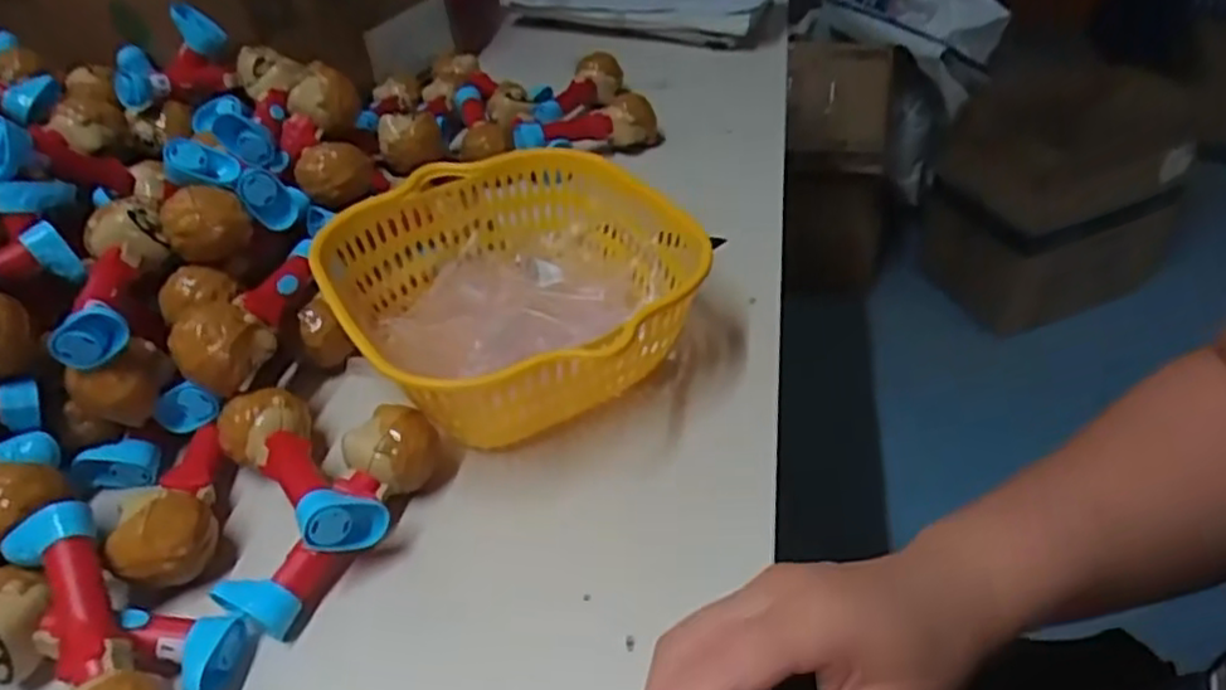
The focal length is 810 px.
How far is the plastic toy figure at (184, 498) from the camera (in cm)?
39.9
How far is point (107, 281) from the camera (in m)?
0.407
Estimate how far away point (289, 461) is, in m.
0.379
